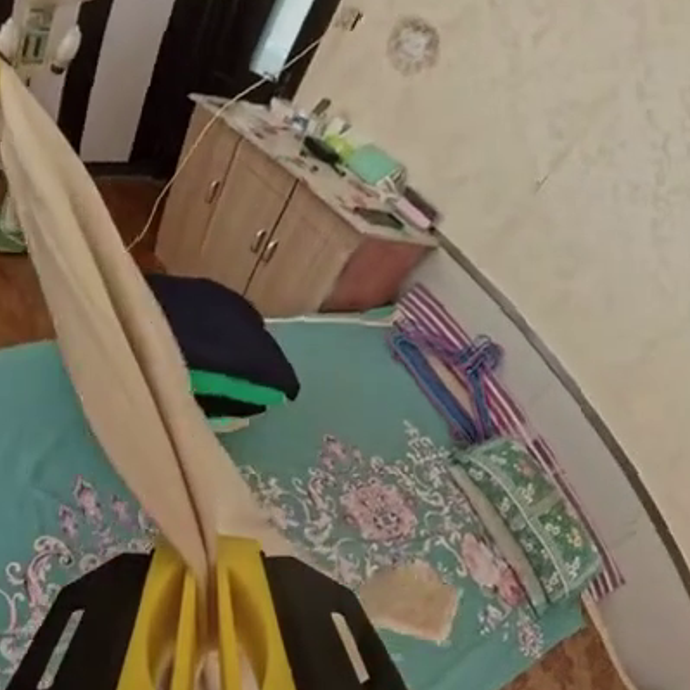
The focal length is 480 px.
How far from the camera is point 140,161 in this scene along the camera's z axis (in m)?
3.098

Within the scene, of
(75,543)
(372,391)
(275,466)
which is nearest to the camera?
(75,543)

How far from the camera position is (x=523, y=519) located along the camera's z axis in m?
1.284

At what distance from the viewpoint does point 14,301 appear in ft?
5.878

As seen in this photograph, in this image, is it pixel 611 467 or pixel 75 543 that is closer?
pixel 75 543

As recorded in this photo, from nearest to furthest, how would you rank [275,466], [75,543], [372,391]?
[75,543]
[275,466]
[372,391]

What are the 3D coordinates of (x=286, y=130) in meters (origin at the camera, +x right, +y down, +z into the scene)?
(-0.191, -0.911, 2.056)

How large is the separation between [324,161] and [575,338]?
1.072 meters

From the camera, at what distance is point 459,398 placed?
5.570ft

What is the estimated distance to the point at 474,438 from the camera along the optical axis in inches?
63.04

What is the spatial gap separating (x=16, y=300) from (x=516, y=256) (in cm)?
192.9

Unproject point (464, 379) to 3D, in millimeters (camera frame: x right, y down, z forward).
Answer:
(419, 103, 1762)

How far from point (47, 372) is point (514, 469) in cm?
128.6

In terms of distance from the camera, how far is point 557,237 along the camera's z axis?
1.635m

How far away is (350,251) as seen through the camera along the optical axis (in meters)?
1.578

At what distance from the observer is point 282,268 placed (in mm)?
1785

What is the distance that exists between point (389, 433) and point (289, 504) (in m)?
0.458

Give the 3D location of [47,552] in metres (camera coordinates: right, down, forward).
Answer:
(-0.495, 0.322, 0.653)

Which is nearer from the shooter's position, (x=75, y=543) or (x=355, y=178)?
(x=75, y=543)

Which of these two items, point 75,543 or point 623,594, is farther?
point 623,594

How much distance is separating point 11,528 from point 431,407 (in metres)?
1.286

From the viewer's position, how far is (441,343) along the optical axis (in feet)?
6.014

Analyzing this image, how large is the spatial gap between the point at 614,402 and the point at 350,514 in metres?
0.972
